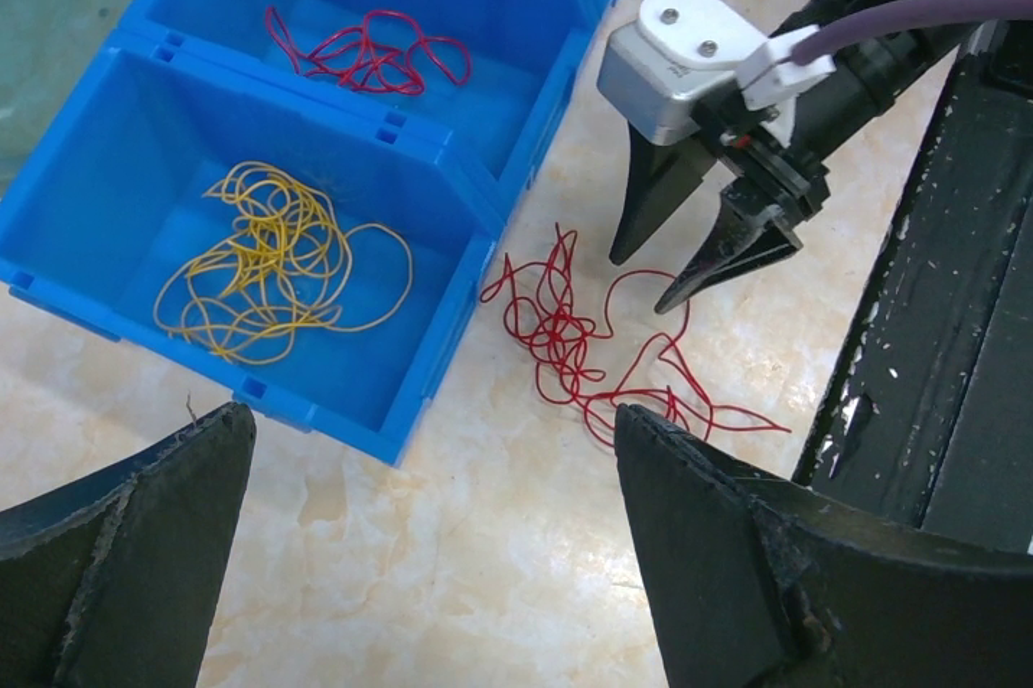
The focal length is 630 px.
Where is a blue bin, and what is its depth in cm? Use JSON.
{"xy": [104, 218], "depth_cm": 37.5}
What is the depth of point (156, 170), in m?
0.40
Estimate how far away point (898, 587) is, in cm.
5.9
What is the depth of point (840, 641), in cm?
6.7
